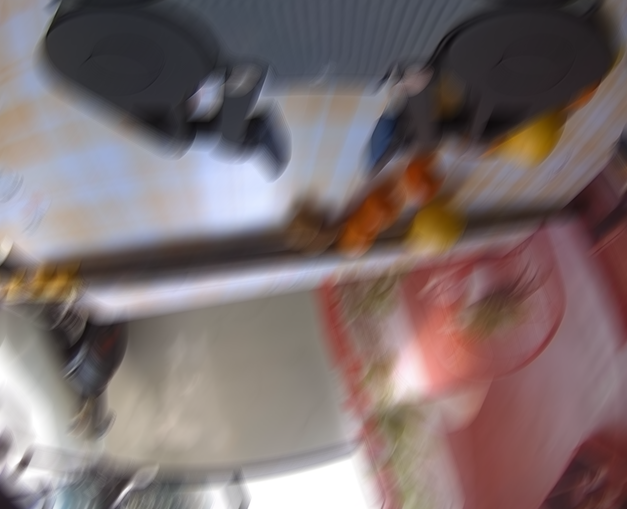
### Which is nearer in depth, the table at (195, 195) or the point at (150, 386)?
the table at (195, 195)

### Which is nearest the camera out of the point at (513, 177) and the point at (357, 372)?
the point at (513, 177)

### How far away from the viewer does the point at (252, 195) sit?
23.2 cm

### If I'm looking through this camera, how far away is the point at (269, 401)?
113.8 cm

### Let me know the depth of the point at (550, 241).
64.7 cm

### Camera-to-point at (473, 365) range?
74.8 cm

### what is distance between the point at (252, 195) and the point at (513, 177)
32.3 cm

